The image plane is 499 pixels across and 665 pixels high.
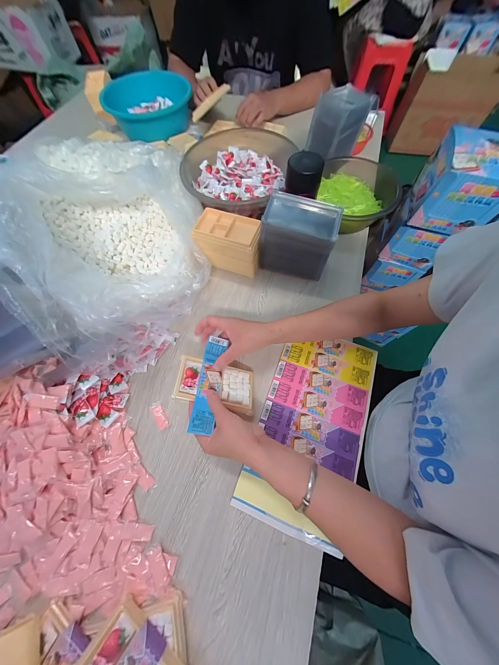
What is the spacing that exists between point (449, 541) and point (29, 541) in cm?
52.7

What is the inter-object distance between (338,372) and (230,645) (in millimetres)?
409

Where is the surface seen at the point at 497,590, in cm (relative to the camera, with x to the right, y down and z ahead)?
(18.8, 19.5, 16.5)

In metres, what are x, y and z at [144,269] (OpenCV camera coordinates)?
(-0.250, -0.151, 0.518)

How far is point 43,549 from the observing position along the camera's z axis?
1.043ft

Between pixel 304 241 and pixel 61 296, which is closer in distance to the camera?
pixel 61 296

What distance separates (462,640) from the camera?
0.552ft

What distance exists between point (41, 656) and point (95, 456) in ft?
0.71

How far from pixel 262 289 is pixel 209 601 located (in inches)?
20.46

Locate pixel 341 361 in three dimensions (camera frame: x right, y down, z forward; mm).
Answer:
(180, 57, 427)

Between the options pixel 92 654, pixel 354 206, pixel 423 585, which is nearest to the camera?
pixel 423 585

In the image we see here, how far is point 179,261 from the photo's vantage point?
481 millimetres

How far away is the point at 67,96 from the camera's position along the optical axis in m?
1.20

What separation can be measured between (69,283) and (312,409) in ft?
1.51

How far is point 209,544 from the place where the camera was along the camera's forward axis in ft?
1.06

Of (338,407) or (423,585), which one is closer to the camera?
(423,585)

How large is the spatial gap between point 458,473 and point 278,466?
17.8 cm

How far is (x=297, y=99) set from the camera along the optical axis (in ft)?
2.66

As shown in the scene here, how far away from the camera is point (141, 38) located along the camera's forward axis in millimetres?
1127

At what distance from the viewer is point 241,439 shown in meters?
0.29

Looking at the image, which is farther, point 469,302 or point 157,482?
point 157,482

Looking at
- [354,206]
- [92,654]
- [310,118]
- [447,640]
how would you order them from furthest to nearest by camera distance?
[310,118], [354,206], [92,654], [447,640]

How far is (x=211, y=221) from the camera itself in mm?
465
